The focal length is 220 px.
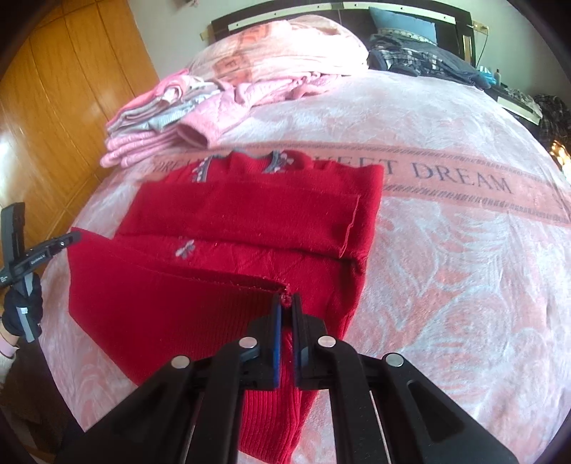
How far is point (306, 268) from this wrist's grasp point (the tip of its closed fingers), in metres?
0.099

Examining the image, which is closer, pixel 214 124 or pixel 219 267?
pixel 219 267

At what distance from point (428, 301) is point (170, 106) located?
0.720 m

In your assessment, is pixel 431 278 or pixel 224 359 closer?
pixel 224 359

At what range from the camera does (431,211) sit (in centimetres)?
23.2

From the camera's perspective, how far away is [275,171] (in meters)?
0.336

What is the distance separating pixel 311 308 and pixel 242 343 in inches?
5.22

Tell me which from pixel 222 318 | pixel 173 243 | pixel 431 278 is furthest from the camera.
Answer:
pixel 173 243

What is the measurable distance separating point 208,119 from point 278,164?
0.851ft

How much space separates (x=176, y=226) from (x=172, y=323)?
190 mm

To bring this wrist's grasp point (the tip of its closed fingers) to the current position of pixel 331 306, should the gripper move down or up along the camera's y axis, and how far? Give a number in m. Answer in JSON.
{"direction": "down", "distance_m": 0.022}

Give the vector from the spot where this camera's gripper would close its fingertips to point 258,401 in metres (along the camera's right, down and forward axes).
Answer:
(-0.022, 0.085, 0.007)

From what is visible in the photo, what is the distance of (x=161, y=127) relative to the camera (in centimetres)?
48.0

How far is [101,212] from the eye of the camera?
45.1 centimetres

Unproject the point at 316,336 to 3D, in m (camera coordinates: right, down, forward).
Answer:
(0.012, 0.038, 0.084)

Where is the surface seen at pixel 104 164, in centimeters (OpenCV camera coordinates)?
(-62.1, -27.2, 52.4)

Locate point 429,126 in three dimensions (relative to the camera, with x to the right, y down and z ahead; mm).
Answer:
(322, -262, 359)

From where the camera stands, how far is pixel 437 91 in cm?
50.9

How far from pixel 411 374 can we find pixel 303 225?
20.7 centimetres

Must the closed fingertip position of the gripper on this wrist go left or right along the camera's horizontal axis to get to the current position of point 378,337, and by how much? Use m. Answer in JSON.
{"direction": "right", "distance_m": 0.081}

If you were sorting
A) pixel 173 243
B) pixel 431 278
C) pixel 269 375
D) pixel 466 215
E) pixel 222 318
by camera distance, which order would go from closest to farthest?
1. pixel 269 375
2. pixel 222 318
3. pixel 431 278
4. pixel 466 215
5. pixel 173 243

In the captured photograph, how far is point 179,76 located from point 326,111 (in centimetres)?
45.6

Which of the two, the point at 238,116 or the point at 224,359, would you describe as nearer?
the point at 224,359

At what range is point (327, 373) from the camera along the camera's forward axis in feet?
0.219

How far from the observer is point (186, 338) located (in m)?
0.146

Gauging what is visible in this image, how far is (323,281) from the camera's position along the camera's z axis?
0.698 ft

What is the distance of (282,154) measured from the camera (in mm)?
348
